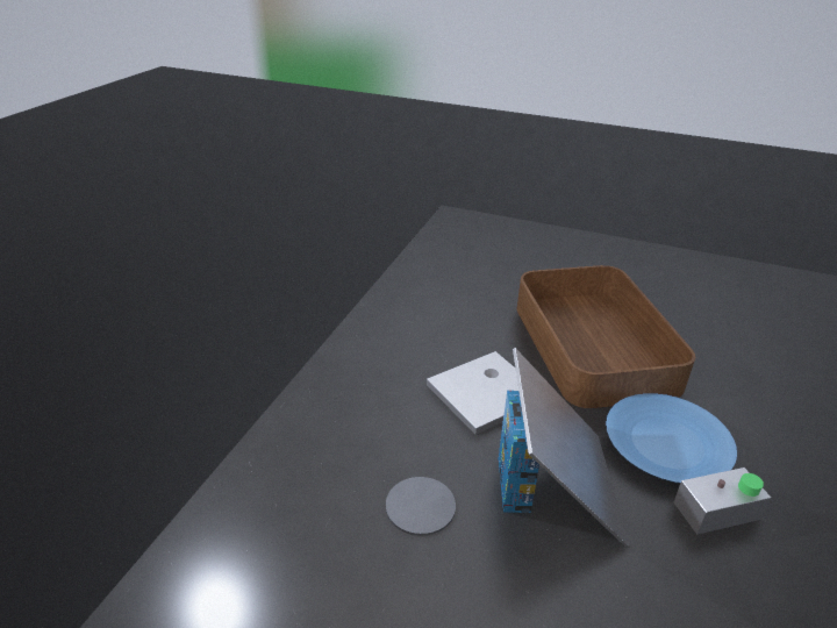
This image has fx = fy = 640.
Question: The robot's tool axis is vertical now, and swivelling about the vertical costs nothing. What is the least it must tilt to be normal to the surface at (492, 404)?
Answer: 0 deg

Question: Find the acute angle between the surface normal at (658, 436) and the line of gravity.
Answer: 0 deg

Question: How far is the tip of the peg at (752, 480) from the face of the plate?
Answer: 13 mm

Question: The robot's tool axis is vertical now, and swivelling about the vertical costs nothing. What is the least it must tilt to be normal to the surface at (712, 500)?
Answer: 0 deg

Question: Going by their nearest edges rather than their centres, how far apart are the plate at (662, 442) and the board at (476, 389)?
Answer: 89 mm

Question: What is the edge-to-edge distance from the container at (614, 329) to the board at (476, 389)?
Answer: 30 mm

